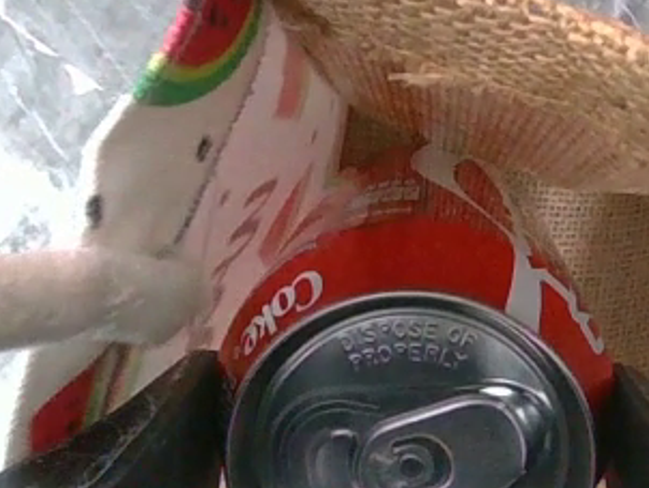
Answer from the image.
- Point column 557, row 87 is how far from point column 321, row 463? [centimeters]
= 6
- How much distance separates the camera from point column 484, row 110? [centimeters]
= 13
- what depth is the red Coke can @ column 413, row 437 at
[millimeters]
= 118
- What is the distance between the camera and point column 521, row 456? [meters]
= 0.12
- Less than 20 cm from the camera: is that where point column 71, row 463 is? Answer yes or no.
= yes
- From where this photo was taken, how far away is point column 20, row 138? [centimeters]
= 26
